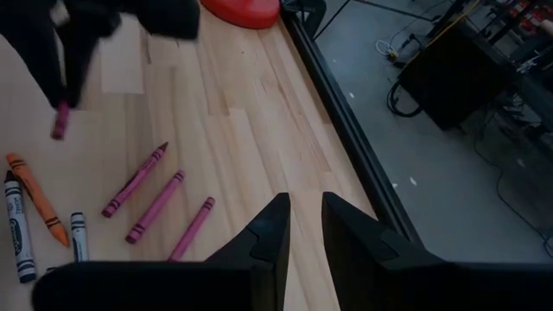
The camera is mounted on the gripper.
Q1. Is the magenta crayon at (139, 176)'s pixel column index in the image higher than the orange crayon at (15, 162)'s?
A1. yes

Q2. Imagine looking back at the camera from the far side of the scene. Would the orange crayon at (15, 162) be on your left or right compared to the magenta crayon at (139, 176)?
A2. right

